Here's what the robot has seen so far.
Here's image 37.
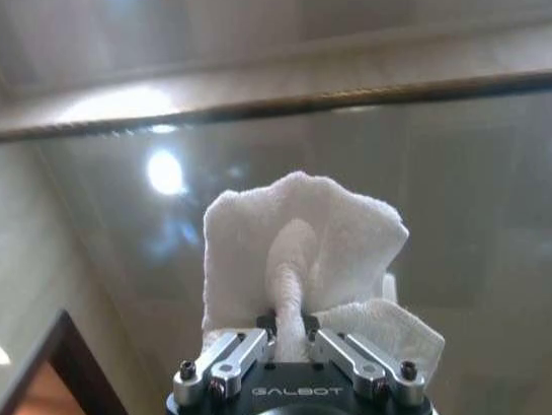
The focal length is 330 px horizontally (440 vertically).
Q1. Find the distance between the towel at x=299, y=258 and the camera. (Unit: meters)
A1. It's roughly 0.187 m from the lens.

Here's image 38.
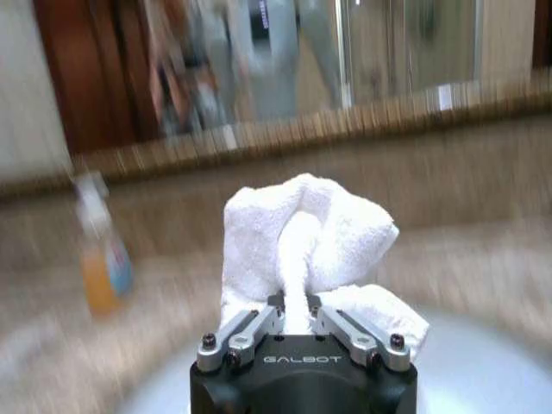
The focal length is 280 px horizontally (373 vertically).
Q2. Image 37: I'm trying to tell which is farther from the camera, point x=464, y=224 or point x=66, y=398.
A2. My answer is point x=66, y=398.

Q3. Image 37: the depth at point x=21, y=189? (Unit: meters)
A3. Looks like 1.102 m.

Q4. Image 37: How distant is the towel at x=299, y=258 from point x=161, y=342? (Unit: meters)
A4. It comes to 1.476 m.

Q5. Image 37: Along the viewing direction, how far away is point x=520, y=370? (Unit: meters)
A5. 1.219 m, roughly.

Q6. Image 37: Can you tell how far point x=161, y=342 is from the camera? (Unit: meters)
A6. About 1.487 m.

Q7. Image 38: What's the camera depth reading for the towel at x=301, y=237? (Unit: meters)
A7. Approximately 0.190 m.

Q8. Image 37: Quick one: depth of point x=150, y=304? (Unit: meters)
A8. Somewhere near 1.386 m.

